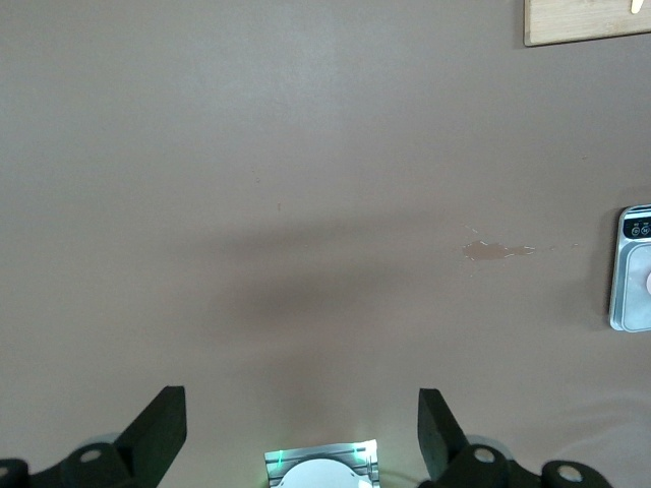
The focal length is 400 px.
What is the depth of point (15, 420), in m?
0.64
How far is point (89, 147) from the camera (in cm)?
52.5
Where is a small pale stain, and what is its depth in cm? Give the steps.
Position in the image: (478, 251)
Endpoints: (463, 250), (534, 250)
Span in pixels = 534 - 463 = 71 px
True span: about 11.1 cm
Distance = focal length * true span / span in pixels = 400 * 11.1 / 71 = 62.5 cm
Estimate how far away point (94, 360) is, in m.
0.62
